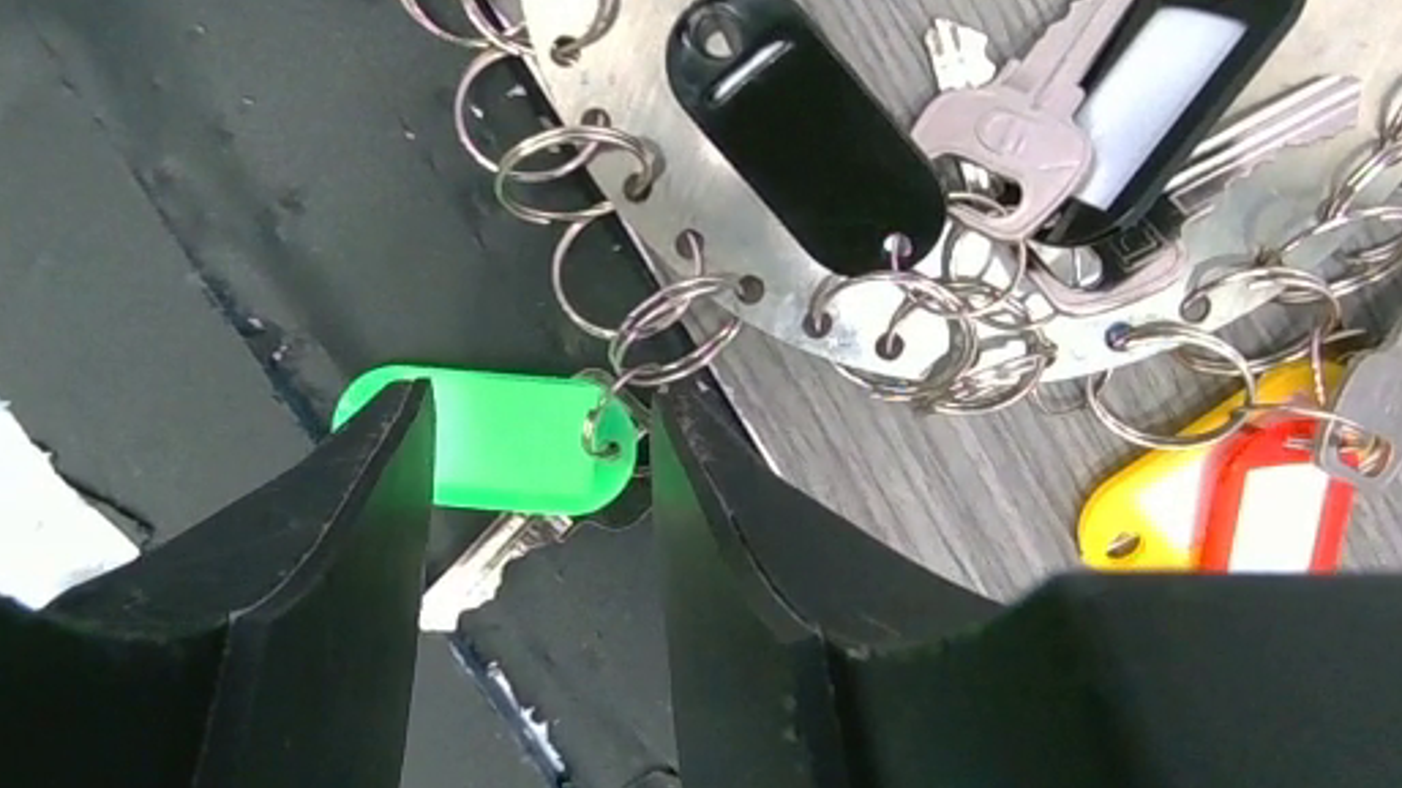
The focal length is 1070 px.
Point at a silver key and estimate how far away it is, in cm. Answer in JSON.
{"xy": [478, 571], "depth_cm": 17.8}
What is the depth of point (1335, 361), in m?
0.162
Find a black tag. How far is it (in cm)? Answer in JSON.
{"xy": [803, 129], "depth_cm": 14.7}
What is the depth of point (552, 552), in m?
0.179
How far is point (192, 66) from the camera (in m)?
0.164
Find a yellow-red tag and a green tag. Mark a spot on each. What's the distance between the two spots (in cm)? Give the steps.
Yellow-red tag: at (1239, 481), depth ~ 16.3 cm
Green tag: at (503, 443), depth ~ 16.8 cm
Offset in the image plane ~ 11.3 cm
Depth offset = 16.8 - 16.3 = 0.5 cm
Total distance = sqrt(offset in the image plane**2 + depth offset**2) = sqrt(11.3**2 + 0.5**2) = 11.3 cm
